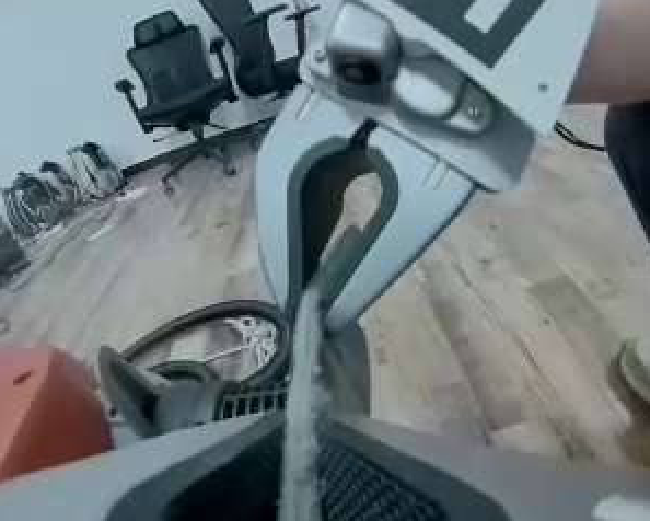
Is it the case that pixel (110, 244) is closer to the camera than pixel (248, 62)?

Yep.

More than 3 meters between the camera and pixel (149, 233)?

Nope.

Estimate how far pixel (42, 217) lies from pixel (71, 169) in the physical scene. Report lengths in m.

0.47 meters.

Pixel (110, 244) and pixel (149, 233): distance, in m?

0.23 meters.

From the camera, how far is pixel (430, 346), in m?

0.59 meters.

